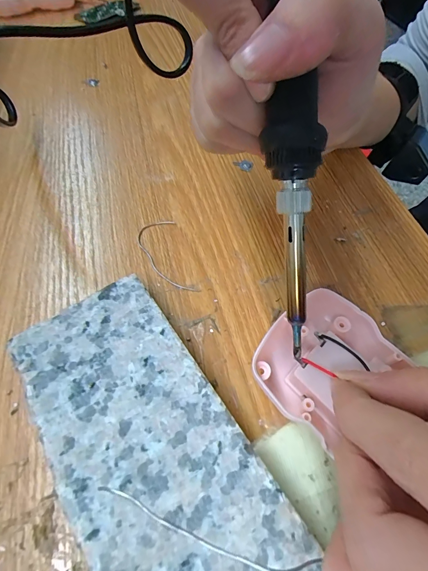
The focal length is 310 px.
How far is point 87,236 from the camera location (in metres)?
0.177

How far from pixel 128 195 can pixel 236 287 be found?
9.3 centimetres

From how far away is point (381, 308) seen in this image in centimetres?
15.4

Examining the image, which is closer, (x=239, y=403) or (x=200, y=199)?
(x=239, y=403)

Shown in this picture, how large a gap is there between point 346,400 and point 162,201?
146 millimetres

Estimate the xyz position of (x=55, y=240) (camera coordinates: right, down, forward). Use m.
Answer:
(-0.086, -0.027, 0.176)

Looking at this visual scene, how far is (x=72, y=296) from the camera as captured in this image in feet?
0.525

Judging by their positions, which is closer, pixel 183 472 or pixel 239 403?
pixel 183 472

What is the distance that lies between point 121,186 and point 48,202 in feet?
0.141

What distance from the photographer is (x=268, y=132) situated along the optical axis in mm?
94

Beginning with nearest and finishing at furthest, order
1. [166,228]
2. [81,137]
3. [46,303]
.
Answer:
[46,303]
[166,228]
[81,137]

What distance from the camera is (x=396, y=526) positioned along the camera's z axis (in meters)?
0.077

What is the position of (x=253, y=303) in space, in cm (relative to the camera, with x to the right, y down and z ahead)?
(2.1, 0.7, 15.7)

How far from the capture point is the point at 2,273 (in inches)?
6.60

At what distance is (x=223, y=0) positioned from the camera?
76mm

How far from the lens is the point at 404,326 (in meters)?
0.149

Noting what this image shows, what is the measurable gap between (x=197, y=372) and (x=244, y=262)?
0.066m

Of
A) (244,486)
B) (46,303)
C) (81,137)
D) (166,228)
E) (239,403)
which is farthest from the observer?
(81,137)

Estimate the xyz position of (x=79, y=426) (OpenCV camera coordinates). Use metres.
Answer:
(-0.045, 0.047, 0.120)

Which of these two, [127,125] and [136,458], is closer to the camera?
[136,458]

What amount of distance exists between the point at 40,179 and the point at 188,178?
93mm

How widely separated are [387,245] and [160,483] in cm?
16.0

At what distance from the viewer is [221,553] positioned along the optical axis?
4.07 inches
